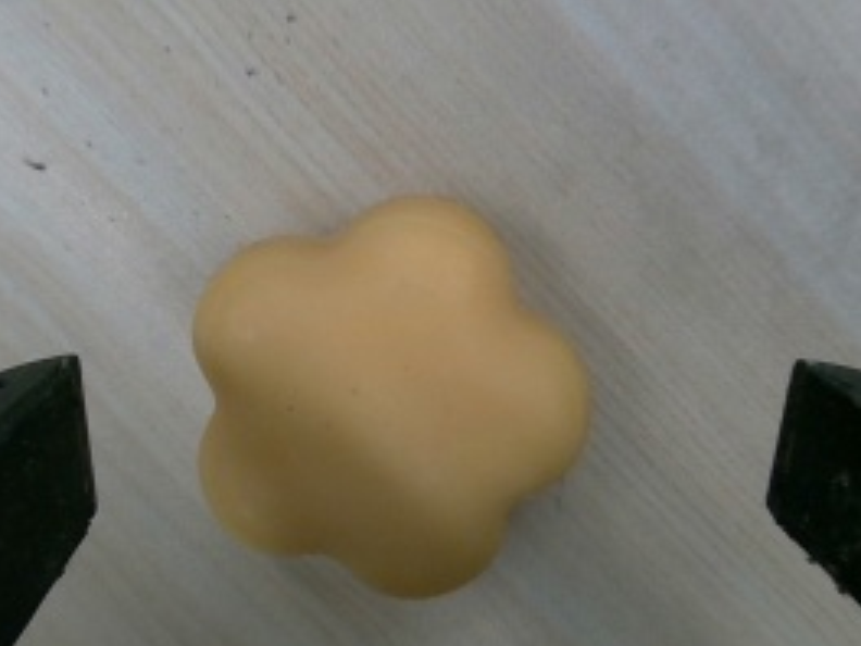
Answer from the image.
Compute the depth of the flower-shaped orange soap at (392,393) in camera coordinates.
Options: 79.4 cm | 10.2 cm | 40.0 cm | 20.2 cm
10.2 cm
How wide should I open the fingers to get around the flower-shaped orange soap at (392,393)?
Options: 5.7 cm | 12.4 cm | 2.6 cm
5.7 cm
